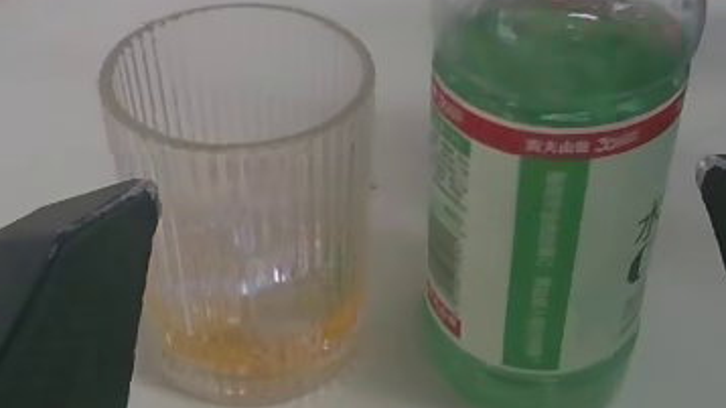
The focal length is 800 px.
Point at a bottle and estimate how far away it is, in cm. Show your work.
Pixel: (566, 11)
Edges: (433, 25), (701, 34)
Span in pixels = sqrt((701 - 433)**2 + (34 - 25)**2) = 268 px
Physical span ~ 5.6 cm
Depth = focal length * physical span / span in pixels = 800 * 5.6 / 268 = 16.7 cm
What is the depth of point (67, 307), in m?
0.071
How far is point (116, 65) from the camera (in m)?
0.199
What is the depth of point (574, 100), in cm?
16.2
